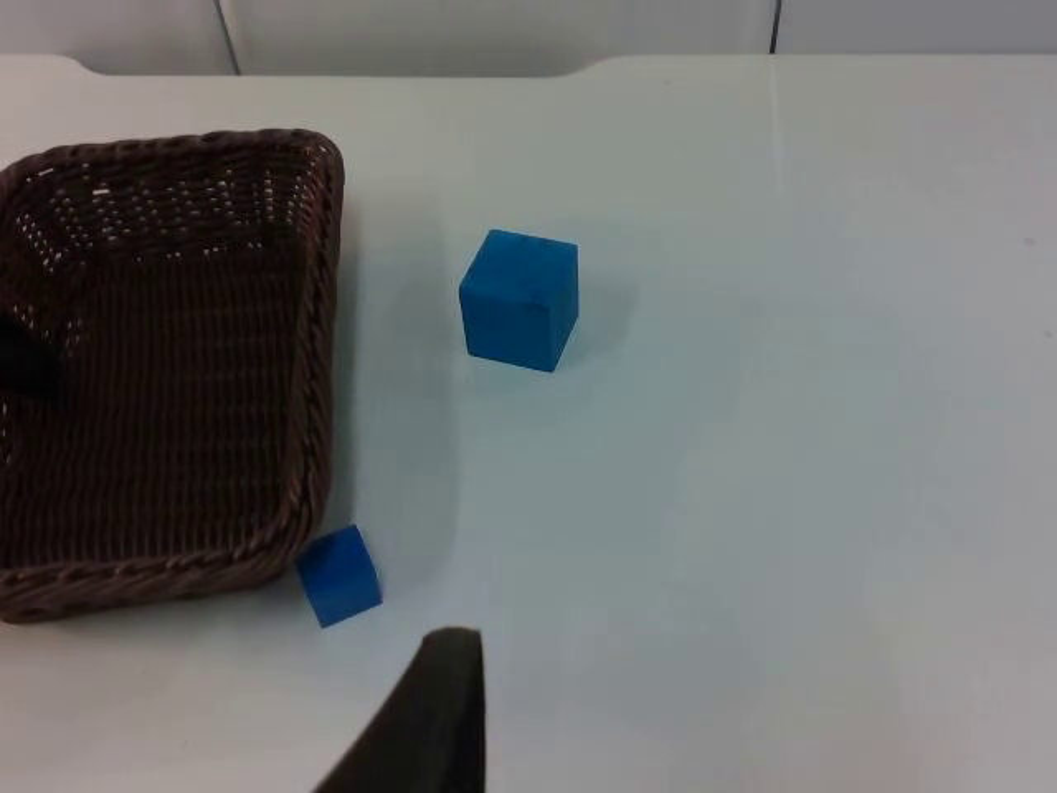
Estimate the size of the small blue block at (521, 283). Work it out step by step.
True size ≈ 6.6 cm
Opposite edges: (507, 362), (530, 237)
Apparent size = √((530 - 507)² + (362 - 237)²) = 127 px
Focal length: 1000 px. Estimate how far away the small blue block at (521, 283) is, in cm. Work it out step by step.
Depth = focal length · true size / apparent size = 1000 · 6.6 / 127 = 52.0 cm
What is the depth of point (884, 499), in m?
0.466
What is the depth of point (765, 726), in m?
0.398
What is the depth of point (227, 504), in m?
0.470
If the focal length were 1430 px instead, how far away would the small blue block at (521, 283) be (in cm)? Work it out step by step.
Depth = focal length · true size / apparent size = 1430 · 6.6 / 127 = 74.3 cm
